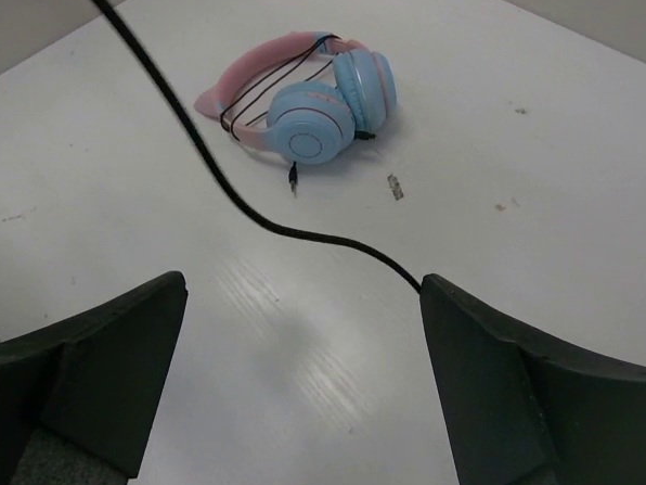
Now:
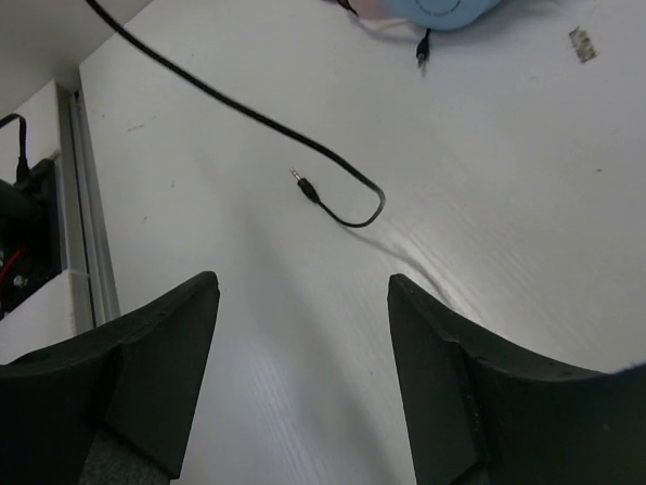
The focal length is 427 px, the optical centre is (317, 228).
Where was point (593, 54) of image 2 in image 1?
[402, 195]
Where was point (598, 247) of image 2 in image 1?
[414, 326]
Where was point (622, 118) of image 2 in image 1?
[420, 241]
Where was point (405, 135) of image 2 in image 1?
[287, 244]
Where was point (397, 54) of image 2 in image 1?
[273, 175]
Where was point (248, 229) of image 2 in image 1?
hidden
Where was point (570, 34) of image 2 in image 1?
[388, 178]
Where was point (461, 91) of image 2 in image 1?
[323, 212]
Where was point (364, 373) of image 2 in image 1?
[279, 429]
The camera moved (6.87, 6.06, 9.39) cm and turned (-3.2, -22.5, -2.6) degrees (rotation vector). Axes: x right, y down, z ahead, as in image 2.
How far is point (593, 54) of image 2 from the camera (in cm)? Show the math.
Match in image 1: (402, 195)
Lens distortion: small
With the camera's turn undone = (402, 195) rotated by (3.2, 22.5, 2.6) degrees = (606, 171)
Parallax in y = 171 - 54 = 117 px
Pixels from centre = 171 - 228 = -57 px
Depth = (focal length * move down - pixels from centre * move ahead) / parallax = (427 * 6.06 - (-57) * 9.39) / 117 = (2587.62 - (-535.23)) / 117 = 3122.85 / 117 = 26.7 cm
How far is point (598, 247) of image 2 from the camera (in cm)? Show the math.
Match in image 1: (414, 326)
Lens distortion: small
With the camera's turn undone = (414, 326) rotated by (3.2, 22.5, 2.6) degrees = (611, 326)
Parallax in y = 326 - 247 = 79 px
Pixels from centre = 326 - 228 = 98 px
Depth = (focal length * move down - pixels from centre * move ahead) / parallax = (427 * 6.06 - 98 * 9.39) / 79 = (2587.62 - 920.22) / 79 = 1667.4 / 79 = 21.1 cm
